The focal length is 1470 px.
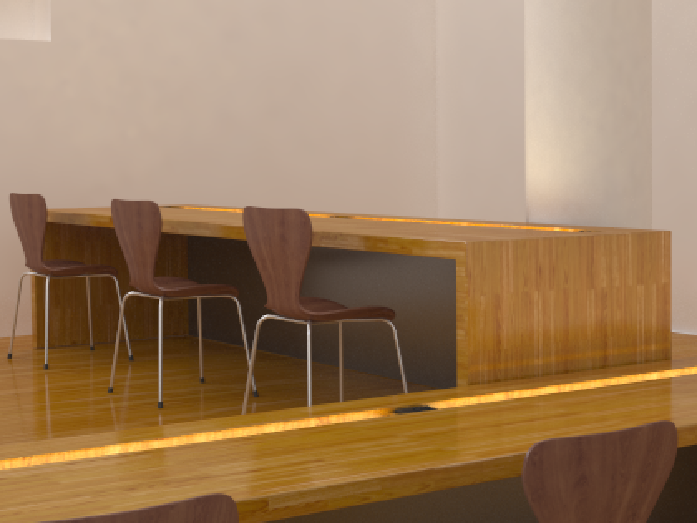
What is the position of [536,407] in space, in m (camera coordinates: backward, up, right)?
(-3.53, -0.35, 0.45)

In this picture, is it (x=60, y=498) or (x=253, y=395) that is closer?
(x=60, y=498)

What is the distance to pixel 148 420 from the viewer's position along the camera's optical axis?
15.7 ft

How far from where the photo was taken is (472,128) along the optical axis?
8.01 m

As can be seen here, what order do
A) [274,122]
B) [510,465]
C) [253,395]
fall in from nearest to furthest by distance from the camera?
[510,465]
[253,395]
[274,122]

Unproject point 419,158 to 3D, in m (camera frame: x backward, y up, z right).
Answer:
(-8.23, 0.58, 0.40)

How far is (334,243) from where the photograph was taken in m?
4.44

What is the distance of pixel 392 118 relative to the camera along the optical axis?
26.6 ft

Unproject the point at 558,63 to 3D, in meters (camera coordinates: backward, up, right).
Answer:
(-4.74, 0.64, 0.68)

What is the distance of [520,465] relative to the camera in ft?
9.89

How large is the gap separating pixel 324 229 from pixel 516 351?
2.80ft

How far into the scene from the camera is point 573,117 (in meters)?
4.73

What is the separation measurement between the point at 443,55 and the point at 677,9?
1838mm

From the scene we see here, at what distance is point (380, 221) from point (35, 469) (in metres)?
2.27

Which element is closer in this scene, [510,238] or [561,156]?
[510,238]

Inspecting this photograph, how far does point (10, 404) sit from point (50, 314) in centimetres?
148

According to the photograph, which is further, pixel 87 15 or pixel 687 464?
pixel 87 15

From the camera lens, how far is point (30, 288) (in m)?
7.09

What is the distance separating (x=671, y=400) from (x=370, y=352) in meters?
2.18

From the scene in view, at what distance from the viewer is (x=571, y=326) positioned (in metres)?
4.10

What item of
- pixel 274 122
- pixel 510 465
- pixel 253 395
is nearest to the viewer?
pixel 510 465

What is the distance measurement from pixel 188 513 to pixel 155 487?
51 cm

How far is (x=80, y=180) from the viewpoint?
7186mm
